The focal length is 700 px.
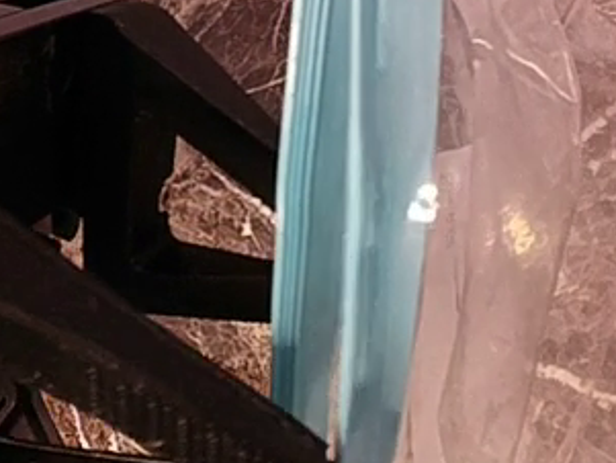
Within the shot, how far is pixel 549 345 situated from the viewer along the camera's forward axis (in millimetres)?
268

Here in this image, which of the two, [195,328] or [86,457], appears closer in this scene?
[86,457]

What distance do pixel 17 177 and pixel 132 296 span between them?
0.038 m

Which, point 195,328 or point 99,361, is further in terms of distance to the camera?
point 195,328

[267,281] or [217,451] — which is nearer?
[217,451]

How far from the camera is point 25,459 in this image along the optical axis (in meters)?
0.091

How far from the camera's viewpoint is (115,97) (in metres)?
0.131

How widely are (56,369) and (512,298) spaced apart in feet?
0.760

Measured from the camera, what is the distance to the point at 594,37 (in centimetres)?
29.8

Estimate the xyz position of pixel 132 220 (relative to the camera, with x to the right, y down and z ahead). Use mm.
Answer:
(-36, -2, 143)

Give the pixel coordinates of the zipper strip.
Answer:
(350, 175)

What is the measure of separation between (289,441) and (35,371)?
0.029m

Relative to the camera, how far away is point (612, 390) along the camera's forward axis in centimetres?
24.9

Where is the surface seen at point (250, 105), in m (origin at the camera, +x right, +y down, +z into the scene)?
(-0.011, -0.023, 0.128)

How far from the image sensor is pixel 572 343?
0.264 meters

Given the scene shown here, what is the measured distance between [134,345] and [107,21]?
7.6 centimetres

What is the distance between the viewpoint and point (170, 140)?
0.464ft

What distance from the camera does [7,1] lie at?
0.129m
